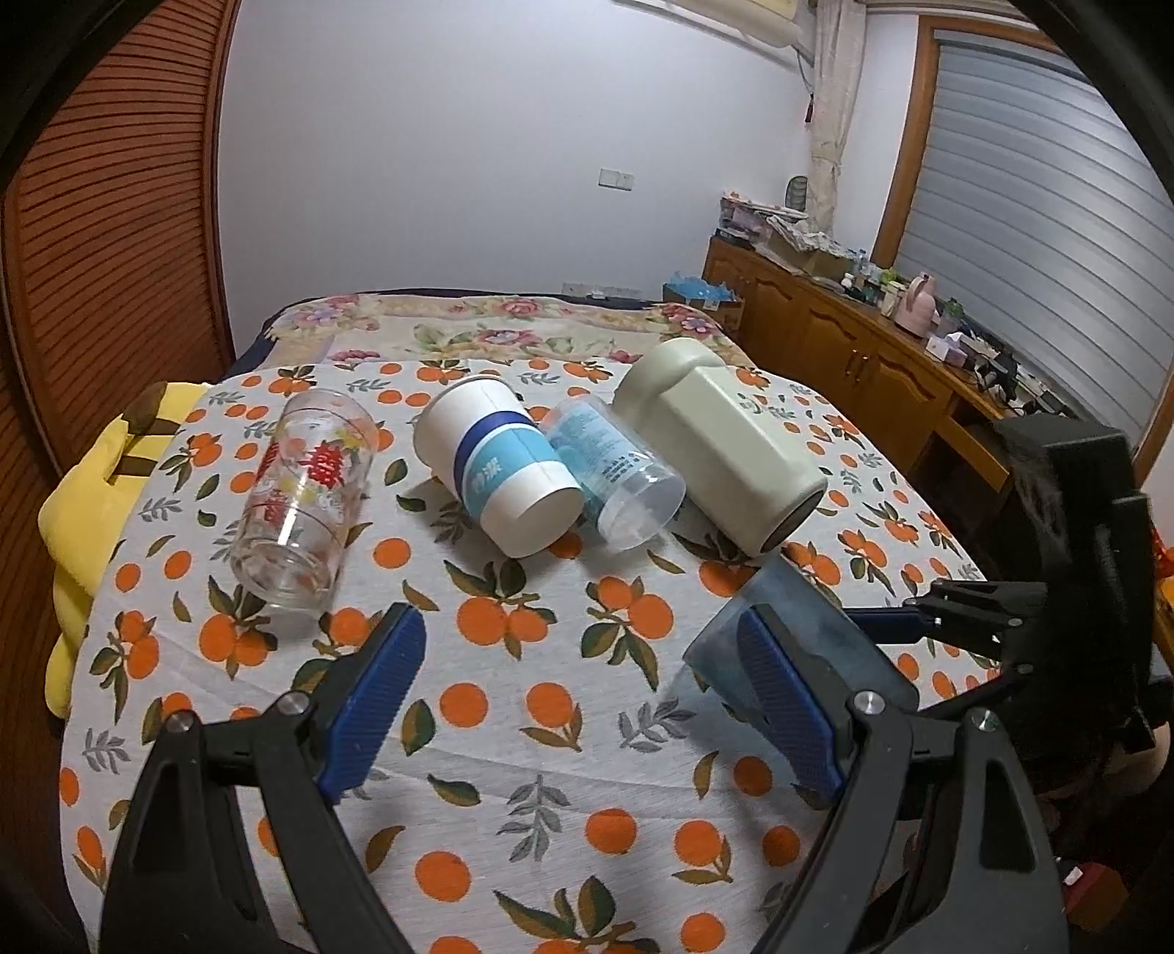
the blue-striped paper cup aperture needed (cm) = 5
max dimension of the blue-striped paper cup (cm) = 10
